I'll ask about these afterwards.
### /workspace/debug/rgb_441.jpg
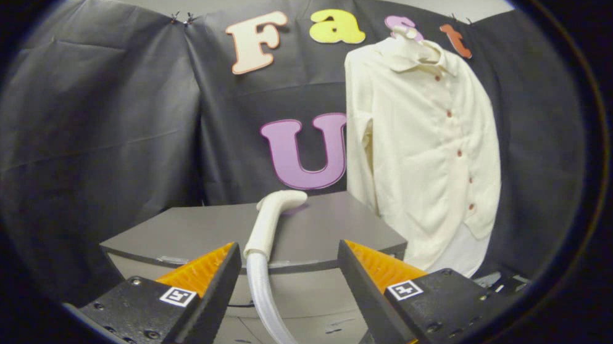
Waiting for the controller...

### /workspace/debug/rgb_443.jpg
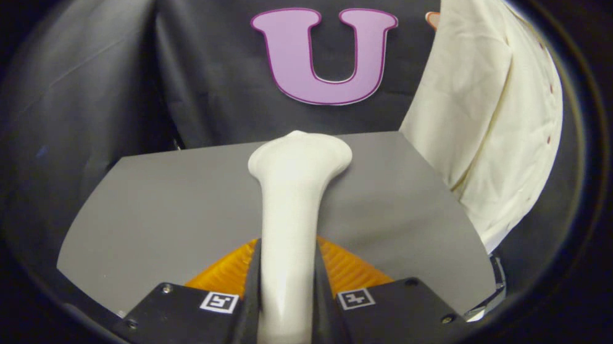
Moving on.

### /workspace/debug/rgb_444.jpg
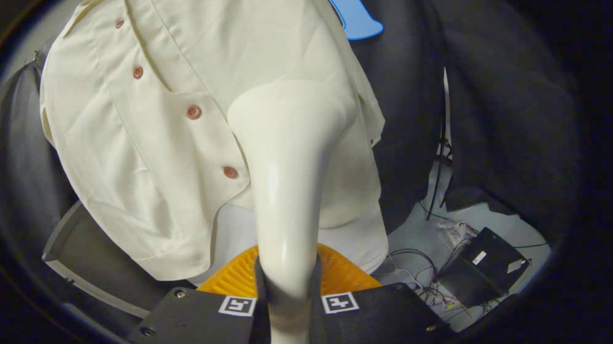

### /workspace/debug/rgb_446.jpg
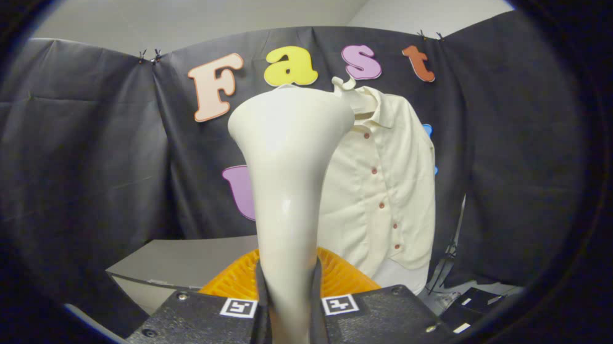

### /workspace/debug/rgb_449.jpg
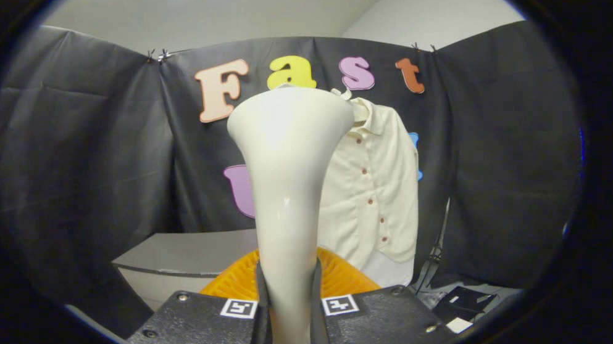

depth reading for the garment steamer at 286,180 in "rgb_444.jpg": 0.109m
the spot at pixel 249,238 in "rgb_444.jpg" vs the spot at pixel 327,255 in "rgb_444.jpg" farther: The spot at pixel 249,238 in "rgb_444.jpg"
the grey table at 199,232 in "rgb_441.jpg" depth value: 0.318m
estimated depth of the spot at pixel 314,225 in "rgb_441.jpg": 0.322m
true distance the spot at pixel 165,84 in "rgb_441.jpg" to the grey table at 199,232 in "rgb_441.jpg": 0.594m
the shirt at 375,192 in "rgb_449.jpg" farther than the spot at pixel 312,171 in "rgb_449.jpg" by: 0.442m
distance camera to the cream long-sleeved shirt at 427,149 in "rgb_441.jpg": 0.347m
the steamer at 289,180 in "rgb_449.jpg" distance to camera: 0.107m
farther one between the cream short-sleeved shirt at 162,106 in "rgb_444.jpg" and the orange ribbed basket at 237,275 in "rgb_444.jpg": The cream short-sleeved shirt
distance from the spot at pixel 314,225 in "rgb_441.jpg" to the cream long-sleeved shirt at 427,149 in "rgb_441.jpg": 0.275m
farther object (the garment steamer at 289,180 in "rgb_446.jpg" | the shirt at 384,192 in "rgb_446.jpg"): The shirt
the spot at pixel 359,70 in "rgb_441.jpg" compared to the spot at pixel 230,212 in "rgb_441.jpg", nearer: The spot at pixel 359,70 in "rgb_441.jpg"
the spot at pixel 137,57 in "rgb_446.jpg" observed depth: 0.543m
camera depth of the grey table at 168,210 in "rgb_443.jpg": 0.185m
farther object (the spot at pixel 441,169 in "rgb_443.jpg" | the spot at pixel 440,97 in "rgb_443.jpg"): The spot at pixel 441,169 in "rgb_443.jpg"
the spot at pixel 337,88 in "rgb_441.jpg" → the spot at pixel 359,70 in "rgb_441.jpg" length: 0.327m
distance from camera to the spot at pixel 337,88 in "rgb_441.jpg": 0.668m
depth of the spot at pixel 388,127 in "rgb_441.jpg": 0.347m
